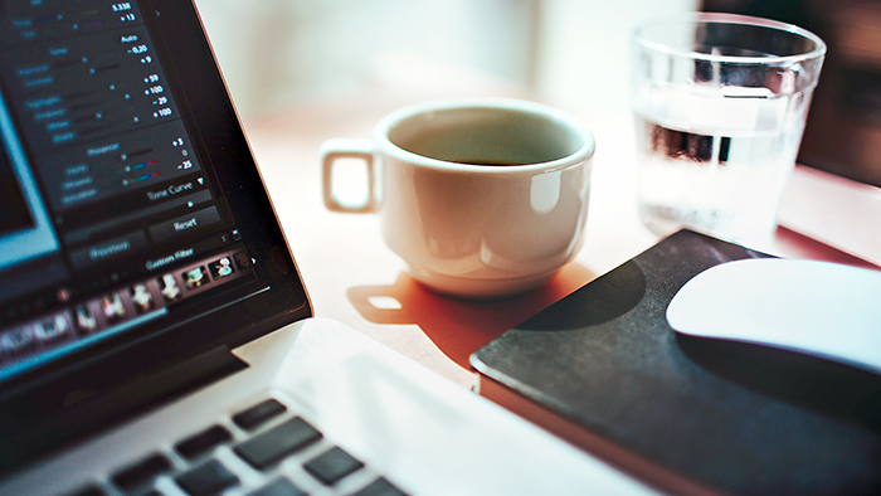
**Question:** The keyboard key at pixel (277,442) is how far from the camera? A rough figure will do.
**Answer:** 22 centimeters

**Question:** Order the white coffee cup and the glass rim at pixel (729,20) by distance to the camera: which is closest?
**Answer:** the white coffee cup

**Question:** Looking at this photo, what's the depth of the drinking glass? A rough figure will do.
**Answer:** 35 centimeters

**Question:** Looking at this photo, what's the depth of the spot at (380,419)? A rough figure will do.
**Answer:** 23 centimeters

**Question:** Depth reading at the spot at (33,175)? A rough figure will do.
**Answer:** 23 centimeters

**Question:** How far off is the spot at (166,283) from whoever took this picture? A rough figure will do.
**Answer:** 25 centimeters

